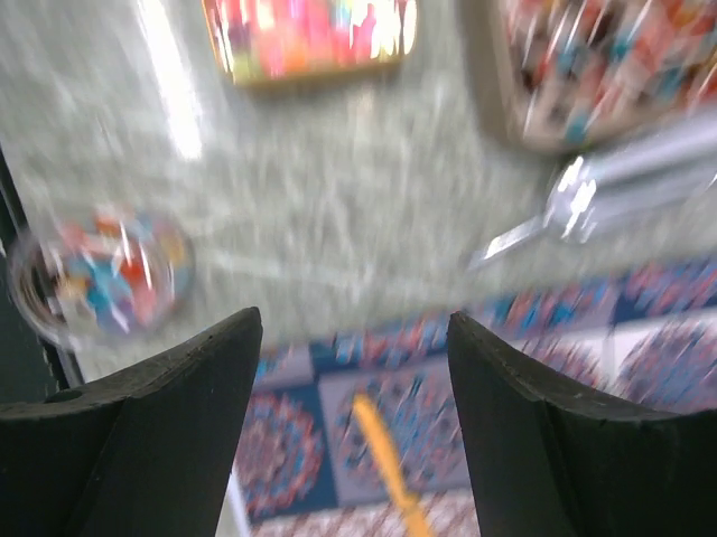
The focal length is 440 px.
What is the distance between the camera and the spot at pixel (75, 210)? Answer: ~0.296 metres
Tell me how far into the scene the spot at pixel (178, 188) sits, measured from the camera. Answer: ~0.300 metres
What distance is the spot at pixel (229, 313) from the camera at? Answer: ~0.319 metres
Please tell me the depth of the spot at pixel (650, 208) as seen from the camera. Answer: ~0.314 metres
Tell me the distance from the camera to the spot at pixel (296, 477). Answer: ~0.346 metres
